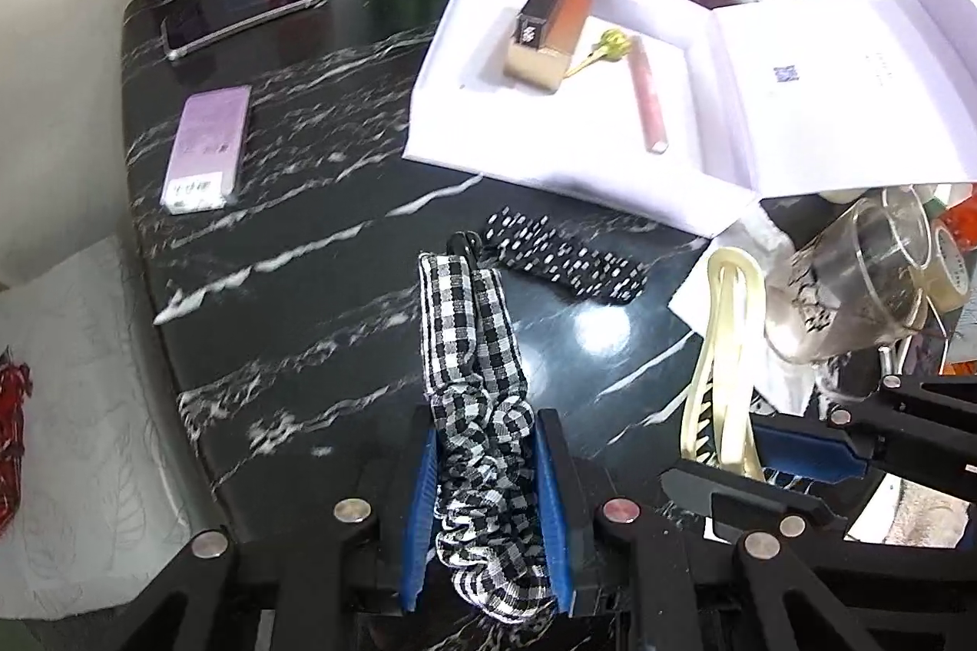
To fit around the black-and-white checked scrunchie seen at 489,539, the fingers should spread 2.1 cm.
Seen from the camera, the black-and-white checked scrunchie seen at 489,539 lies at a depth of 10.3 cm.
